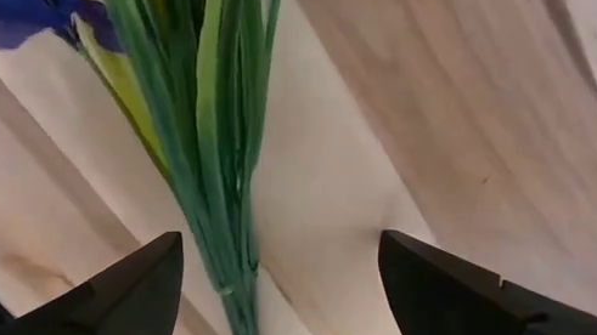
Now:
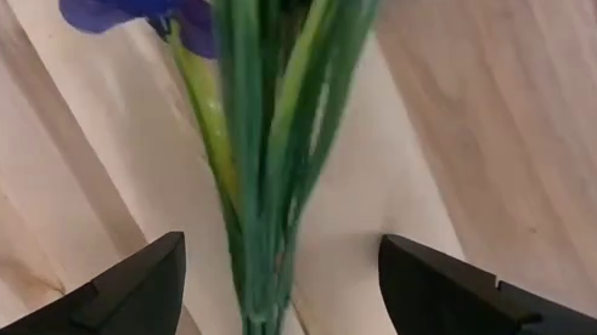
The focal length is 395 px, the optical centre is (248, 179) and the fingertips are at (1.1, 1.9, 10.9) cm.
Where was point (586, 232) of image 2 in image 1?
[535, 178]
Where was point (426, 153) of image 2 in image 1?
[371, 123]
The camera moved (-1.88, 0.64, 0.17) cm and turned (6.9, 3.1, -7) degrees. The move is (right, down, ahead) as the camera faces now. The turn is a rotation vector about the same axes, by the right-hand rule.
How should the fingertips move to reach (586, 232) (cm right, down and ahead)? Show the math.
Match in image 1: (535, 178)
Lens distortion: small
With the camera's turn undone = (535, 178) rotated by (-6.9, -3.1, 7) degrees = (502, 258)
Parallax in x = 502 - 586 = -84 px
Pixels from centre = 502 - 248 = 254 px
Depth = (focal length * move right - pixels from centre * move ahead) / parallax = (395 * (-1.88) - 254 * 0.17) / (-84) = (-742.6 - 43.18) / (-84) = -785.78 / (-84) = 9.4 cm
Right of the camera = (x - centre x) * depth / focal length = (586 - 248) * 9.4 / 395 = 8.0 cm
Down from the camera = (y - centre y) * depth / focal length = (232 - 179) * 9.4 / 395 = 1.3 cm
Offset = (right, down, depth) - fingertips = (8.0, 1.3, 9.4) - (1.1, 1.9, 10.9) = (6.9, -0.6, -1.5) cm
Between the fingers? no
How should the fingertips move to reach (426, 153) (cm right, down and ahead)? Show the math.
Match in image 1: (371, 123)
Lens distortion: small
With the camera's turn undone = (371, 123) rotated by (-6.9, -3.1, 7) degrees = (350, 185)
Parallax in x = 350 - 426 = -76 px
Pixels from centre = 350 - 248 = 102 px
Depth = (focal length * move right - pixels from centre * move ahead) / parallax = (395 * (-1.88) - 102 * 0.17) / (-76) = (-742.6 - 17.34) / (-76) = -759.94 / (-76) = 10.0 cm
Right of the camera = (x - centre x) * depth / focal length = (426 - 248) * 10.0 / 395 = 4.5 cm
Down from the camera = (y - centre y) * depth / focal length = (153 - 179) * 10.0 / 395 = -0.7 cm
Offset = (right, down, depth) - fingertips = (4.5, -0.7, 10.0) - (1.1, 1.9, 10.9) = (3.4, -2.6, -0.9) cm
Between the fingers? no
